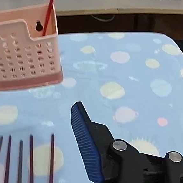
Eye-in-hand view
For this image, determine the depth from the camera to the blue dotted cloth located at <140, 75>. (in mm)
The camera sees the blue dotted cloth located at <140, 75> at a depth of 412 mm.

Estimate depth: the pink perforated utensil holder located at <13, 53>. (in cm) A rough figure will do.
In camera coordinates, the pink perforated utensil holder located at <13, 53> has a depth of 32 cm.

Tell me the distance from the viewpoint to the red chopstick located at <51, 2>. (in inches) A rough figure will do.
The z-distance from the camera to the red chopstick located at <51, 2> is 13 in.

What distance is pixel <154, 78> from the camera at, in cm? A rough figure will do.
The z-distance from the camera to pixel <154, 78> is 41 cm.

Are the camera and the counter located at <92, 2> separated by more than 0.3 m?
yes

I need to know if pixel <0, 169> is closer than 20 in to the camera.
yes

